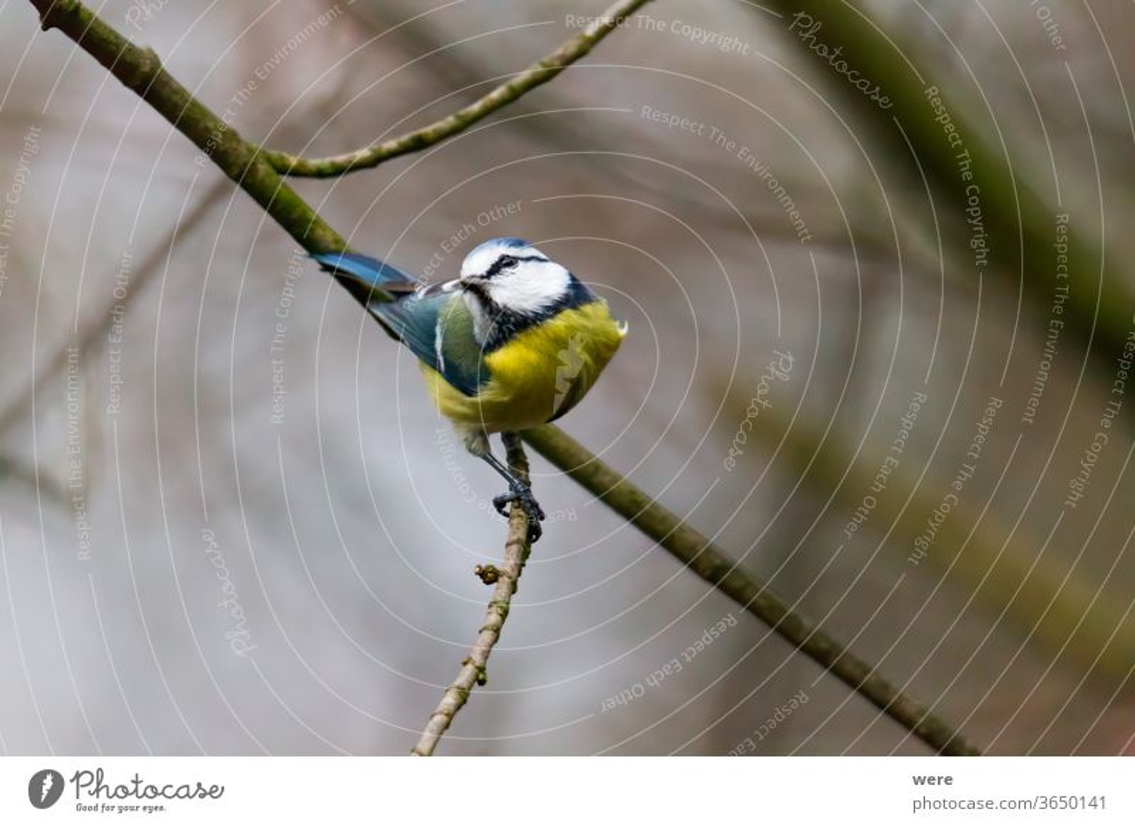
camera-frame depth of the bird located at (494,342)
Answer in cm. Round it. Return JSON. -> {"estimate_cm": 42}
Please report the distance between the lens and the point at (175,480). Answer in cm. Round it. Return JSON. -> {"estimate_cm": 43}
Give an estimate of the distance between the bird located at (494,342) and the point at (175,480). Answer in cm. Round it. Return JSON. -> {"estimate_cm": 9}
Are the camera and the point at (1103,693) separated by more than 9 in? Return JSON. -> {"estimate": true}
